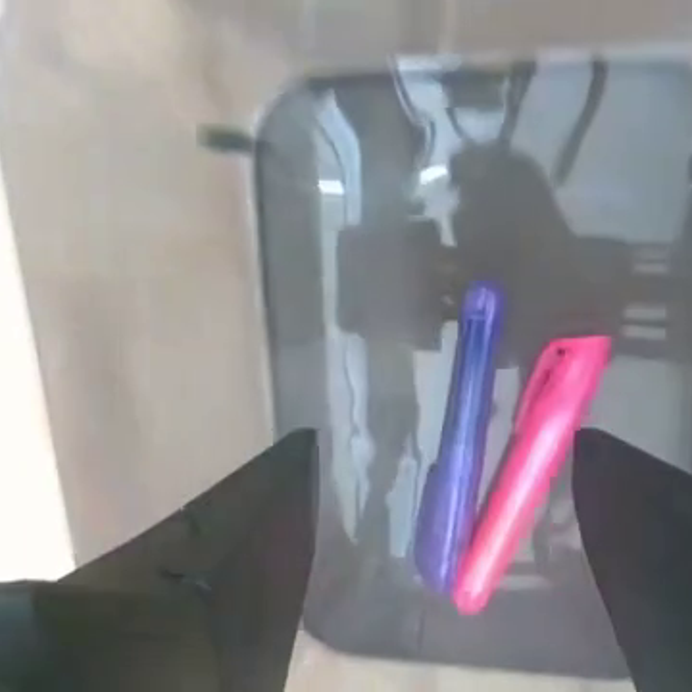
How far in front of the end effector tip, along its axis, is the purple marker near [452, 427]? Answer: Approximately 0.057 m.
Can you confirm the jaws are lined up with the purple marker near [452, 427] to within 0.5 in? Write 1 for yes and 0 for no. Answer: 0
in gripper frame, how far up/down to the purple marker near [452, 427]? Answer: 0.025 m down.
